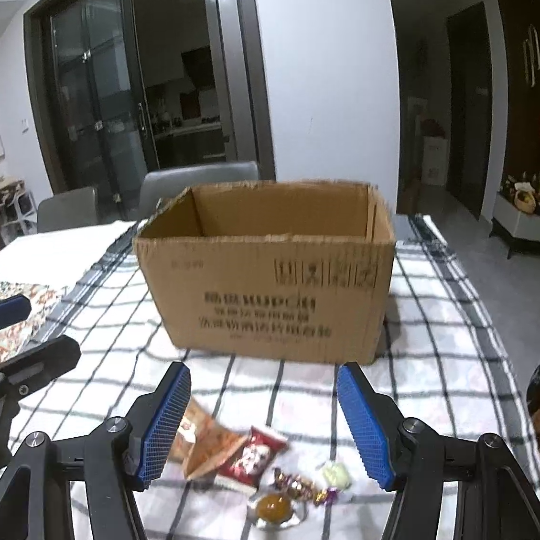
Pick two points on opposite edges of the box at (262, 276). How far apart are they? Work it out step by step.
Real span ≈ 20.7 cm
Opposite edges: (257, 357), (268, 181)
Span in the image = √((268 - 257)² + (357 - 181)²) = 176 px
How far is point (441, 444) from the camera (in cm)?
6.3
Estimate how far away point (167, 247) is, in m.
0.248
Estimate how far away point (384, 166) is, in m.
1.219
